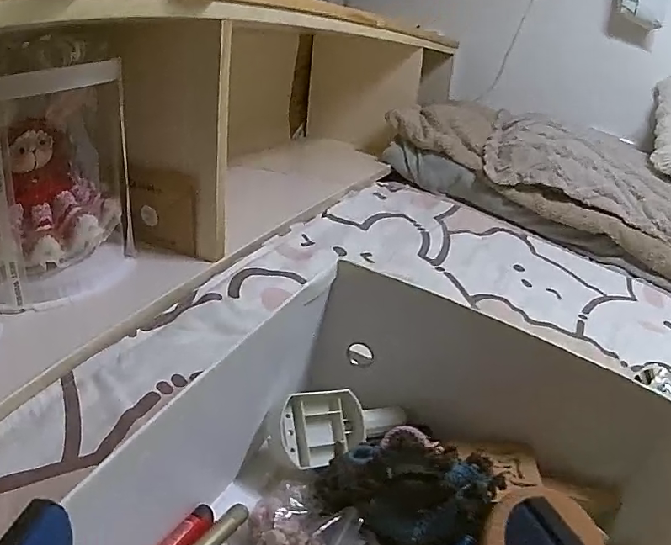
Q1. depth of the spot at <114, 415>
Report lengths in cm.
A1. Roughly 32.8 cm.

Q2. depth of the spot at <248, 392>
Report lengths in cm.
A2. Roughly 27.1 cm.

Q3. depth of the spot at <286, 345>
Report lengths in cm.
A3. Roughly 30.8 cm.

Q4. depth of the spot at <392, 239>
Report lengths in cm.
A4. Roughly 71.6 cm.

